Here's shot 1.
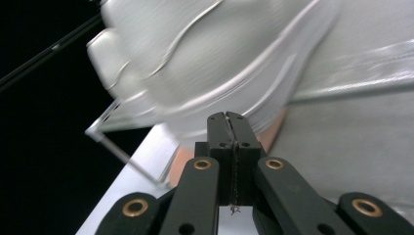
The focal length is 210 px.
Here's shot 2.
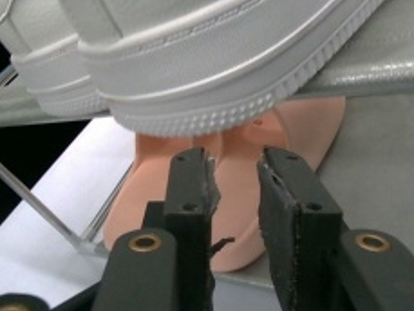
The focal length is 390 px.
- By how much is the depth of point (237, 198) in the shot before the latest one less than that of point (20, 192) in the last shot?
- 30.4 cm
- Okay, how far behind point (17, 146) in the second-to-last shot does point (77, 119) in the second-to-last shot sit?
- 16.8 cm
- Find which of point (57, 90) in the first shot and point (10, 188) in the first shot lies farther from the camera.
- Point (57, 90) in the first shot
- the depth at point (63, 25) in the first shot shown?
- 105.7 cm
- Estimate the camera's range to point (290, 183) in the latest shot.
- 8.9 cm
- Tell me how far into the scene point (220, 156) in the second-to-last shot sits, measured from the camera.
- 8.2 cm
